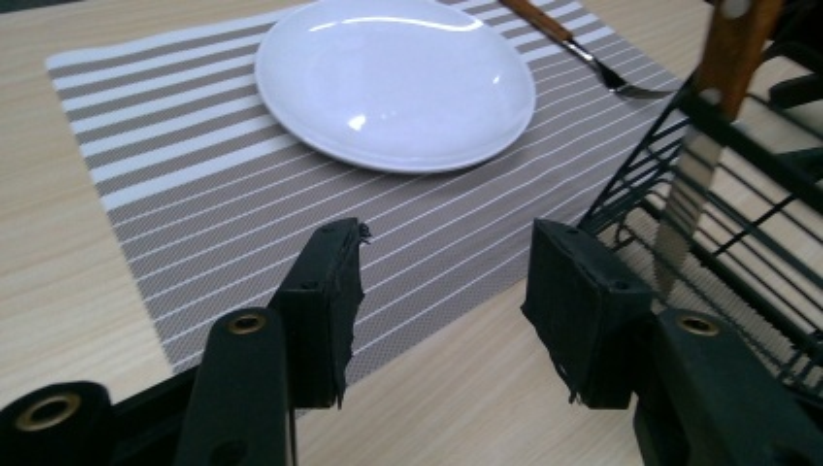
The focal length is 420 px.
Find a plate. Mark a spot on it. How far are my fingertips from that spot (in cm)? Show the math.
Where the fingertips would meet: at (447, 261), depth ≈ 11.4 cm
Plate: at (393, 82), depth ≈ 31.6 cm
Ahead = object depth − fingertip depth = 31.6 − 11.4 = 20.2 cm
Right of the fingertips ≈ -2.4 cm
Down from the fingertips ≈ -12.1 cm
Distance = √(ahead² + right² + down²) = √(20.2² + (-2.4)² + (-12.1)²) = 23.7 cm
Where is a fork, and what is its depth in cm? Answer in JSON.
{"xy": [554, 28], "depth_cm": 38.1}
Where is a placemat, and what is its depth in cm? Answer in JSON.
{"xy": [195, 185], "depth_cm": 24.6}
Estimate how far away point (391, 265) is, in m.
0.23
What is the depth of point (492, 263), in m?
0.24
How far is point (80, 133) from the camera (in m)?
0.26
